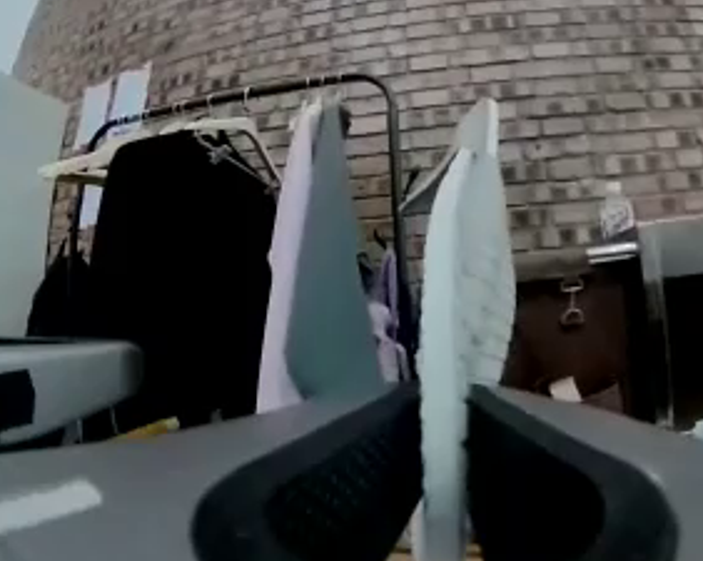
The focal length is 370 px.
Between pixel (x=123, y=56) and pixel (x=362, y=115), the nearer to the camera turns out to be pixel (x=362, y=115).
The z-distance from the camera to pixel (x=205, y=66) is 124.0 centimeters.
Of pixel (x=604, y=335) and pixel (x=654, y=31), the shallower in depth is pixel (x=604, y=335).
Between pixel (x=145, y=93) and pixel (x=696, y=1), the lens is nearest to pixel (x=696, y=1).
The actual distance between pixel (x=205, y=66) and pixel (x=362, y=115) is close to 68.5 centimeters.
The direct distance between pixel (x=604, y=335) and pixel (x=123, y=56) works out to 197.8 centimeters.
